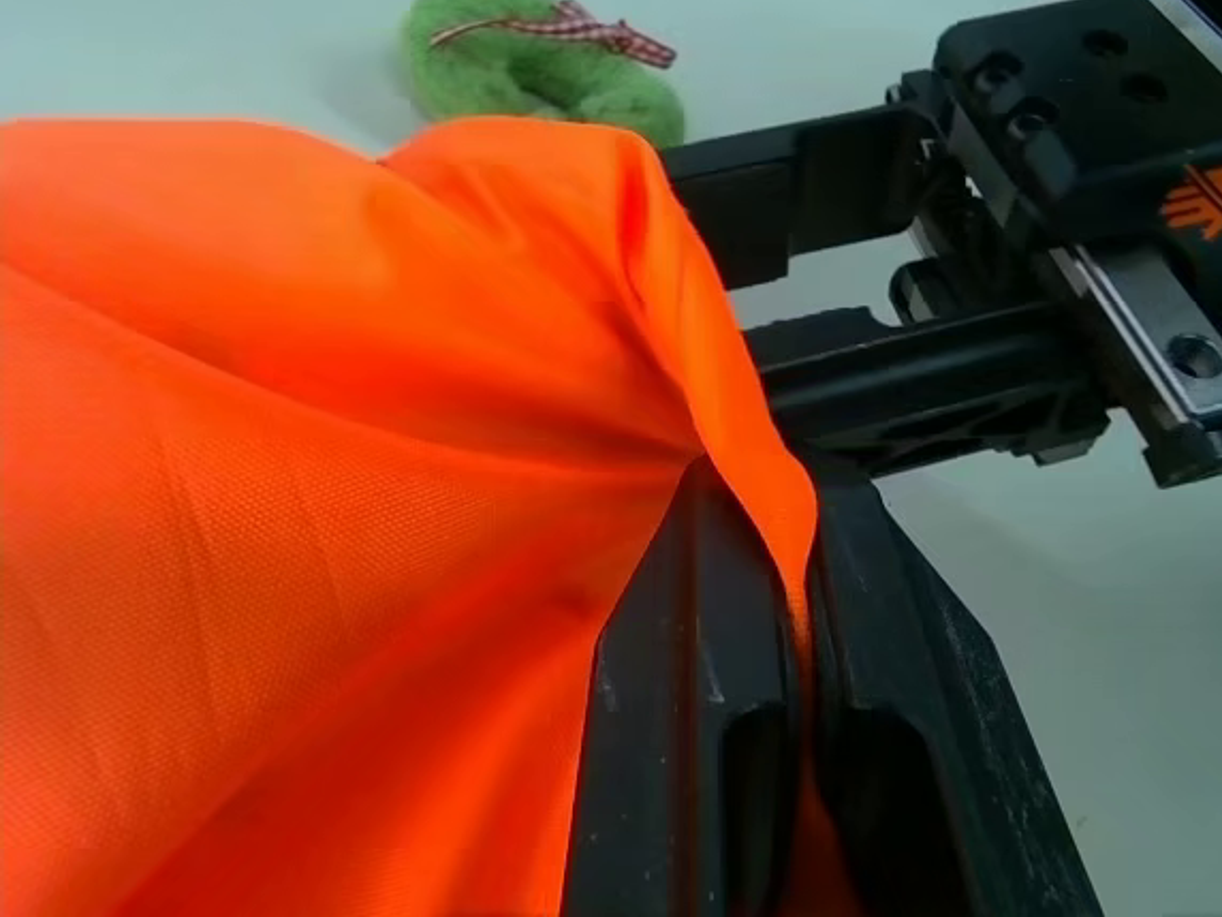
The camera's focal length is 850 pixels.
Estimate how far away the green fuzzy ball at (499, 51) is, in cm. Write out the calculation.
Actual span ≈ 6.7 cm
Edge pixels: (402, 39), (648, 71)
Apparent span = √((648 - 402)² + (71 - 39)²) = 248 px
Distance = focal length · actual span / apparent span = 850 · 6.7 / 248 = 23.0 cm
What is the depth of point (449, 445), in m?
0.098
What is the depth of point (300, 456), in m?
0.091
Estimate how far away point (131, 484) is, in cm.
8.5
